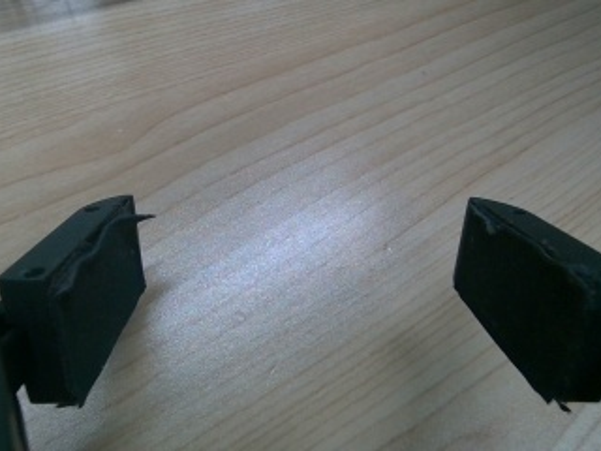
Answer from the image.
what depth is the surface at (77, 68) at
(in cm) about 13.9 centimeters
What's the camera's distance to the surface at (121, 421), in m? about 0.093 meters
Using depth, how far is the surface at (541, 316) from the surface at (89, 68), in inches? about 6.0 inches
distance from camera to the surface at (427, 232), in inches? about 5.3 inches
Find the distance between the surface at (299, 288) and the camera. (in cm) about 11.7 centimeters
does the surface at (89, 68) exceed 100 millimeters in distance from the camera yes
